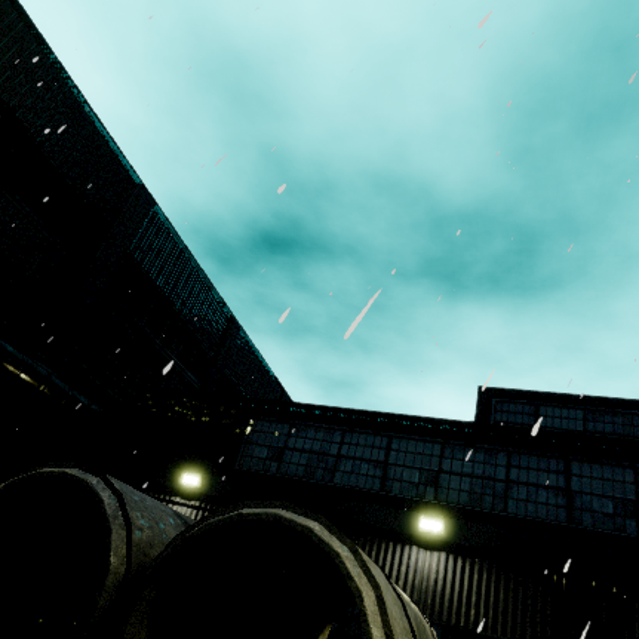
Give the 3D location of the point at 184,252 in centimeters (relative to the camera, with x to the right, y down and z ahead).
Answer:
(-575, -277, 2061)

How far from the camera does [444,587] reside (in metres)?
8.92

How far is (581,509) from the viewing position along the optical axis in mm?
9255

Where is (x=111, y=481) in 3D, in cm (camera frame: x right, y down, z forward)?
(-187, 145, 414)

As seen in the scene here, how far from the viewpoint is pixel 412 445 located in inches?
434

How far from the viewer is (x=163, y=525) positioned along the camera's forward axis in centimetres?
435

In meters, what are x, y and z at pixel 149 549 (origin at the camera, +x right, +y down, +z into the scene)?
(-1.47, 1.96, 3.89)

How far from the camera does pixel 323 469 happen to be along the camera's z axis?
36.9 ft

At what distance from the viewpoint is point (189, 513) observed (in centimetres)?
1133

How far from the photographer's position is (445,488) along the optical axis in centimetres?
1022

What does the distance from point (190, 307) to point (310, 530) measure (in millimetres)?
18721

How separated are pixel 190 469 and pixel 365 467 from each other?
15.0 feet

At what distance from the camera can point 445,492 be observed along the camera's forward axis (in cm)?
1016

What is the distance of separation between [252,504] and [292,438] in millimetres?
8517

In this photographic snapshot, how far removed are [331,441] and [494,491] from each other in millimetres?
3967

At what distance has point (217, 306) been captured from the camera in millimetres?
22969

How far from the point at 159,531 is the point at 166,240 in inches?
662
